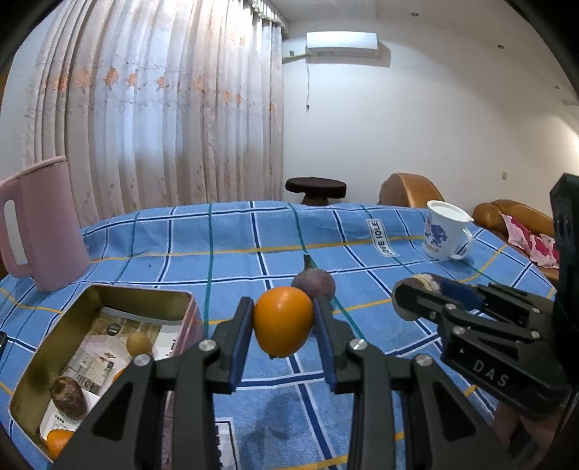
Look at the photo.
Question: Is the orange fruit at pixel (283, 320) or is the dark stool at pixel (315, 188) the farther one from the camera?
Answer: dark stool

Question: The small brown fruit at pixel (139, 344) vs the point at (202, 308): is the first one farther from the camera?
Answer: Nope.

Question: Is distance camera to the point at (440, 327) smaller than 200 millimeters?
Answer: Yep.

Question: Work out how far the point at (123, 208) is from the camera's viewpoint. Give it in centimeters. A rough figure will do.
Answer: 85

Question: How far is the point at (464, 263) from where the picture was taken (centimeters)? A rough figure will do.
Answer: 33

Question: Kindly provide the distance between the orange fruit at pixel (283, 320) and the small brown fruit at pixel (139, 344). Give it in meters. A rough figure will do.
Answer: 0.15

